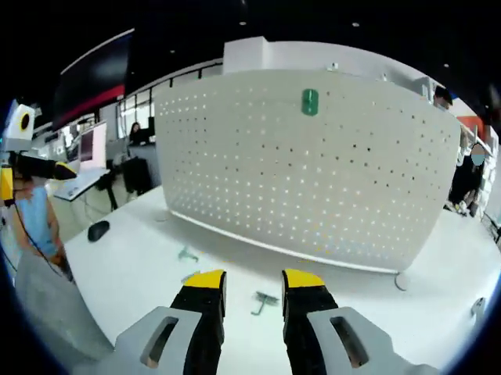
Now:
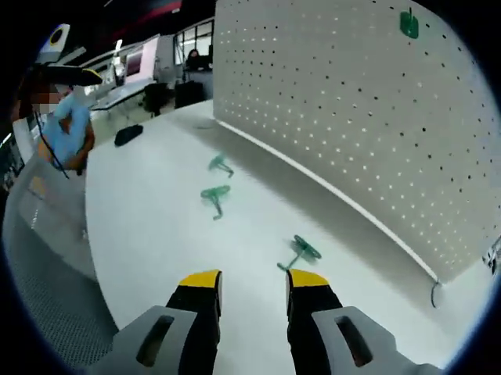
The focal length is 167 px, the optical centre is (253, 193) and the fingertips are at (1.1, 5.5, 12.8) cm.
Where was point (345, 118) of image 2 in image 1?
[283, 189]
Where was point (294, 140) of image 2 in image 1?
[247, 215]
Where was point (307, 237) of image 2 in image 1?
[266, 290]
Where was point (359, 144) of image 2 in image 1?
[298, 206]
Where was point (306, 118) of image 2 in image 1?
[252, 196]
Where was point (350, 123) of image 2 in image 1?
[287, 191]
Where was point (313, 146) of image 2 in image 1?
[261, 217]
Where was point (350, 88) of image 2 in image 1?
[279, 163]
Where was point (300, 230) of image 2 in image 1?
[260, 286]
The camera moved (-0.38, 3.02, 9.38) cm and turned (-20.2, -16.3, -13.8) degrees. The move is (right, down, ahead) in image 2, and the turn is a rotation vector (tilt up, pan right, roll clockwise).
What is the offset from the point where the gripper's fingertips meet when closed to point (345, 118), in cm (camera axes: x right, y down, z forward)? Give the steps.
Match in image 1: (283, 189)
Lens distortion: too large to triangulate
Estimated depth: about 19.2 cm
Right of the camera: about 13.1 cm
Down from the camera: about -10.8 cm
Offset = (right, down, depth) - fingertips = (13.1, -10.8, 19.2) - (1.1, 5.5, 12.8) = (12.0, -16.3, 6.4) cm
Between the fingers? no
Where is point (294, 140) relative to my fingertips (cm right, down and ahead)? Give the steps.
Match in image 1: (247, 215)
Lens distortion: too large to triangulate
Estimated depth: about 28.1 cm
Right of the camera: about 7.4 cm
Down from the camera: about -9.7 cm
Offset = (right, down, depth) - fingertips = (7.4, -9.7, 28.1) - (1.1, 5.5, 12.8) = (6.3, -15.2, 15.3) cm
Between the fingers? no
